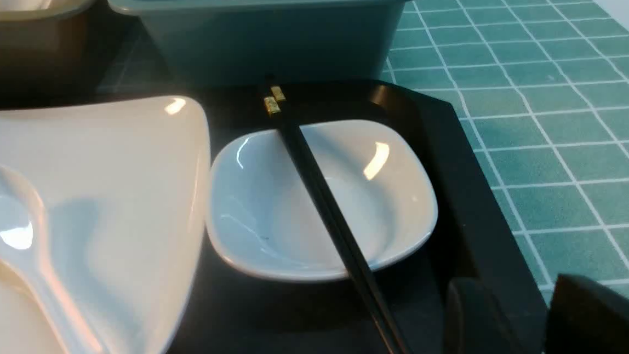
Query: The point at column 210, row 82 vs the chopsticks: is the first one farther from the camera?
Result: Yep.
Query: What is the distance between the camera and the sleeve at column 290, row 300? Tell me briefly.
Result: I can't tell, because I don't see any sleeve.
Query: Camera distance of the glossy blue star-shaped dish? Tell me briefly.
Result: I can't answer that: there isn't a glossy blue star-shaped dish in the photo.
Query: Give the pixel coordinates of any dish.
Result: column 259, row 209
